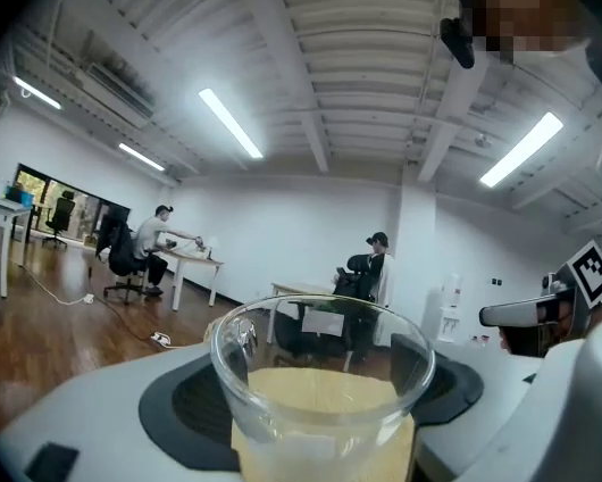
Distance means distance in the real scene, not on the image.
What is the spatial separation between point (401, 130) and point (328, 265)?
7.031ft

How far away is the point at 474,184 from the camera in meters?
1.92

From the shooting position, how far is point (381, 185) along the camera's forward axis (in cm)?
250.9

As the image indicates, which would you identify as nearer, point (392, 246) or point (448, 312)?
point (448, 312)

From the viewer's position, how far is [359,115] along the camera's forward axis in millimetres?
1803

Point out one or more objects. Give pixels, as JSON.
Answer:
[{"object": "glass cup", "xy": [319, 399]}]

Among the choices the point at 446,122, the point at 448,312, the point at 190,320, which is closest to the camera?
the point at 446,122

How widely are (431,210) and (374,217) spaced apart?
0.84 meters

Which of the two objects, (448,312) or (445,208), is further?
(445,208)

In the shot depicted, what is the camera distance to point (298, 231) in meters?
2.82

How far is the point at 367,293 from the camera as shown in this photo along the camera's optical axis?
113.8 centimetres

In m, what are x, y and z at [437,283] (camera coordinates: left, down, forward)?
(-1.934, 0.596, 1.950)

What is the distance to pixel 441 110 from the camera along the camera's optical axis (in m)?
1.17

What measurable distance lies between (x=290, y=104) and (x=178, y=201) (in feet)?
12.49

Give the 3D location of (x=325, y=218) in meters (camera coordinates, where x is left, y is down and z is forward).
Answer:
(-0.385, -0.357, 2.707)

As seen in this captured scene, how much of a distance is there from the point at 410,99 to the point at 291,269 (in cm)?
277.5

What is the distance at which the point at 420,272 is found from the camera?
1.95 metres

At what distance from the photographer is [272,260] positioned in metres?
2.88
